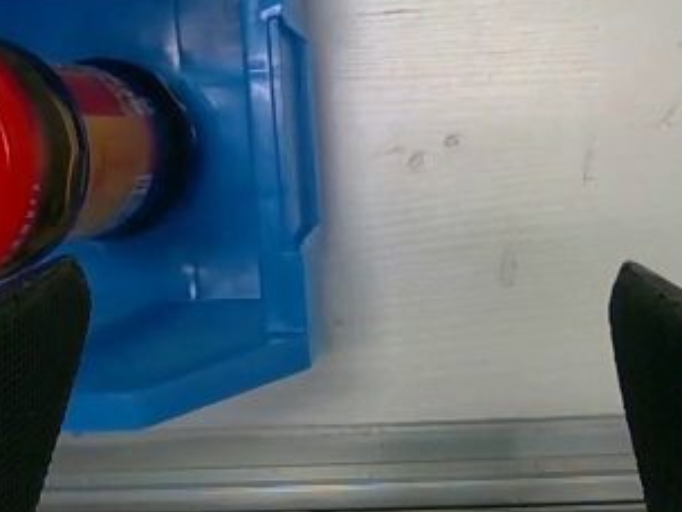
Estimate the distance between the camera and pixel (x=97, y=483). In inches, please. Tell me briefly. -> The depth of pixel (x=97, y=483) is 14.5 in.
Depth of pixel (x=501, y=483) from the viewer, in inches? Tell me briefly. -> The depth at pixel (x=501, y=483) is 13.5 in.
Which object lies further away from the lens, pixel (x=200, y=32) or pixel (x=111, y=126)? Use a full sentence. -> Seen from the camera, of pixel (x=200, y=32) and pixel (x=111, y=126) the further one is pixel (x=200, y=32).
How far does pixel (x=573, y=510) lie from the point of view of this shot, in inches? Tell me briefly. -> The range from the camera to pixel (x=573, y=510) is 13.4 in.
How far away does pixel (x=61, y=452) sit from the point where this was shot, in inches? Tell me briefly. -> The range from the camera to pixel (x=61, y=452) is 14.5 in.
